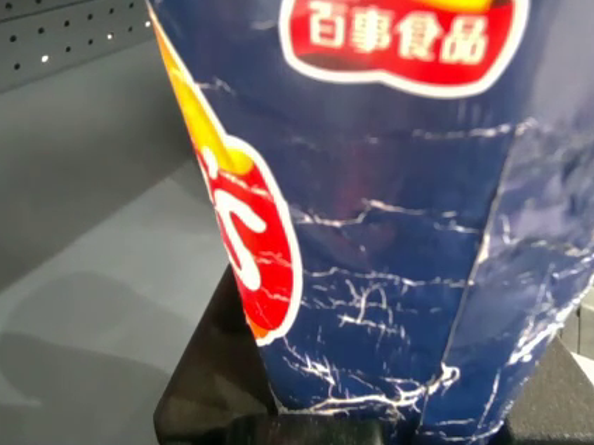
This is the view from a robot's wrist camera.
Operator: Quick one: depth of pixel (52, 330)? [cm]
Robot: About 26.2 cm.
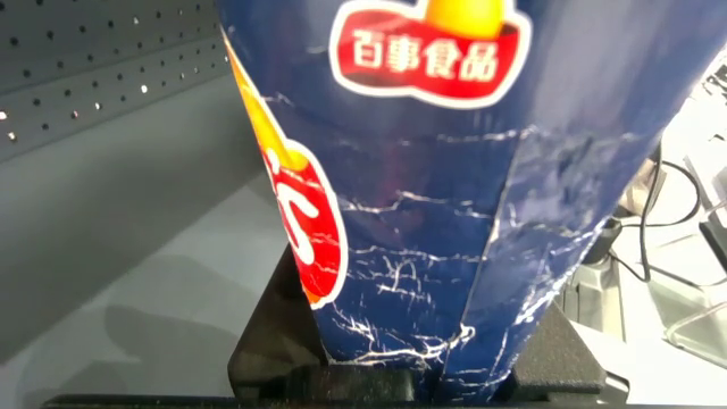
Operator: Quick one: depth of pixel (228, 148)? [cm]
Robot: About 40.2 cm.
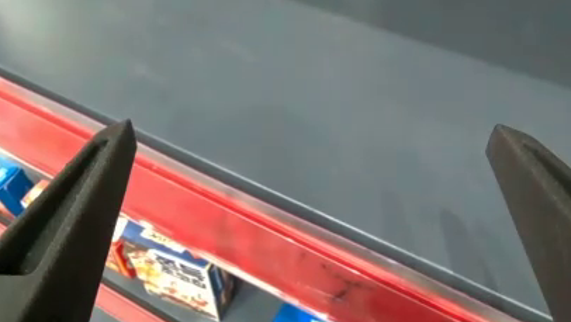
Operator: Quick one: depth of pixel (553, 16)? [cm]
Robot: About 31.5 cm.
